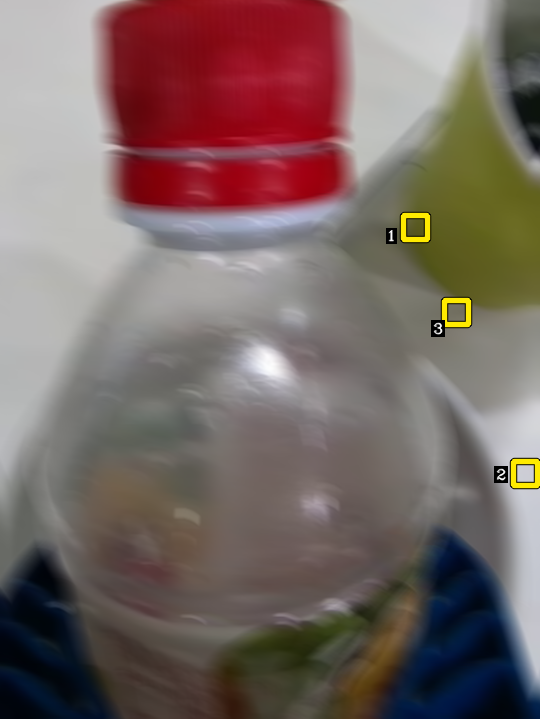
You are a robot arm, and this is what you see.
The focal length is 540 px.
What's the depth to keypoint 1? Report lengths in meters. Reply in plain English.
The camera sees keypoint 1 at a depth of 0.426 metres.
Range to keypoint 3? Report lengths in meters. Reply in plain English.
The camera is separated from keypoint 3 by 0.449 metres.
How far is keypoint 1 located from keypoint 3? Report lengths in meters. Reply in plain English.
As the crow flies, keypoint 1 to keypoint 3 is 0.080 metres.
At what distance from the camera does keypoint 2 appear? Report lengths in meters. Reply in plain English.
In this image, the depth of keypoint 2 is roughly 0.439 metres.
